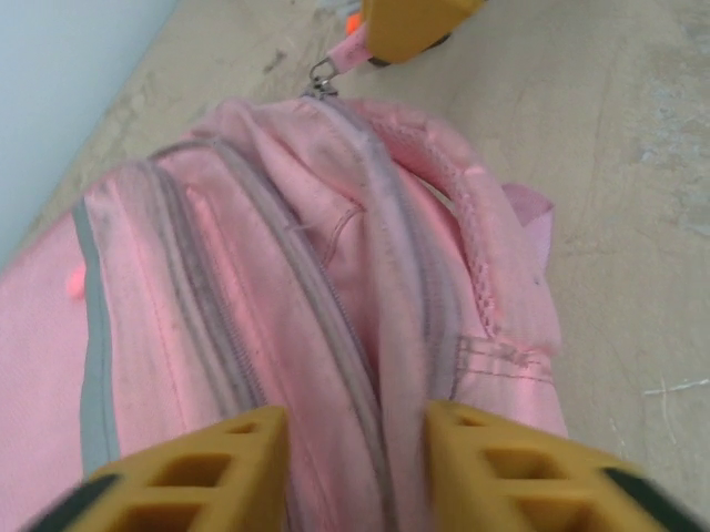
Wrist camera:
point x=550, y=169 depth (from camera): 23.9 cm
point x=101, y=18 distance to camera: 61.8 cm
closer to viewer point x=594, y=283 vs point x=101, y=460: point x=101, y=460
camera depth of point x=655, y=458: 16.2 cm
